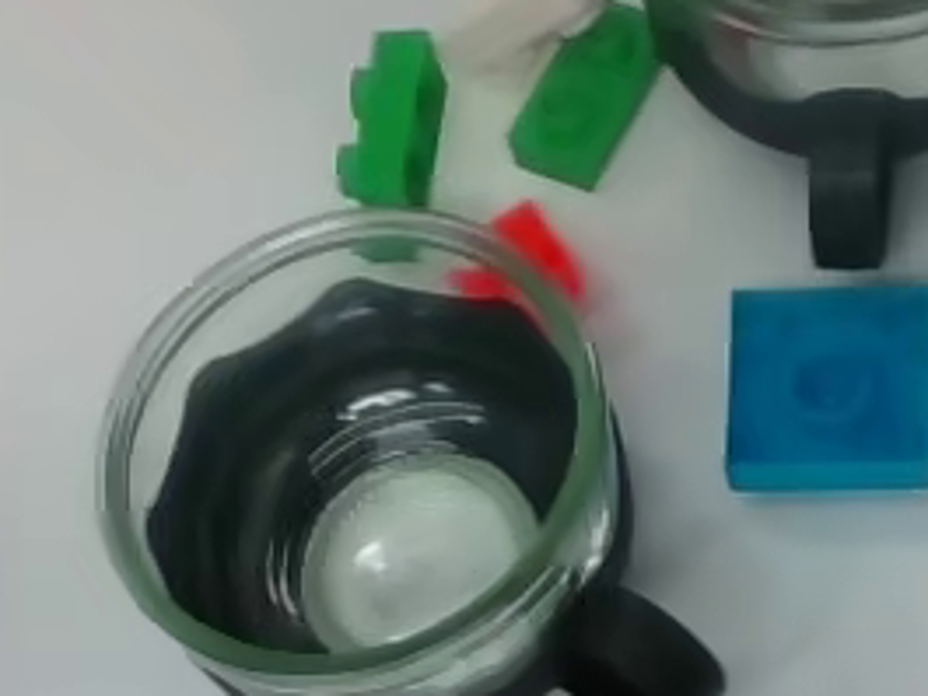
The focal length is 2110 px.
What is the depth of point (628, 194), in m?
0.37
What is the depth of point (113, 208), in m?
0.39
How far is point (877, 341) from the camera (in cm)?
33.5
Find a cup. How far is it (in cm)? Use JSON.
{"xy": [358, 459], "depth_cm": 35.2}
